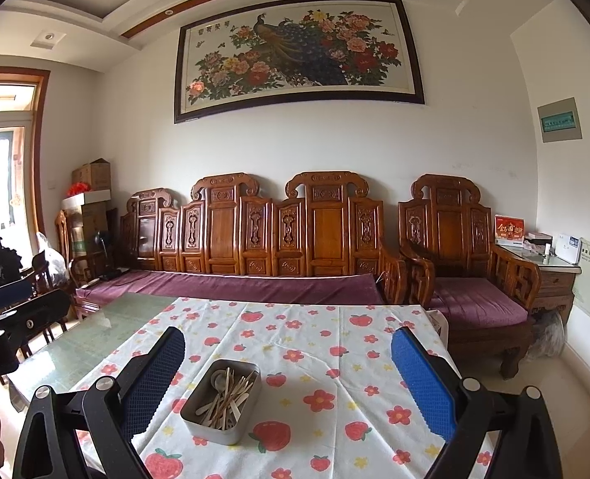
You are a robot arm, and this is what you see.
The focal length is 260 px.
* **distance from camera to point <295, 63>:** 1473 mm
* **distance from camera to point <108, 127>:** 1819 mm
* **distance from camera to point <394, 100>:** 1423 mm
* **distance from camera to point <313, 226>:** 1604 mm
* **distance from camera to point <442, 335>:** 876 mm
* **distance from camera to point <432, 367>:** 78 mm
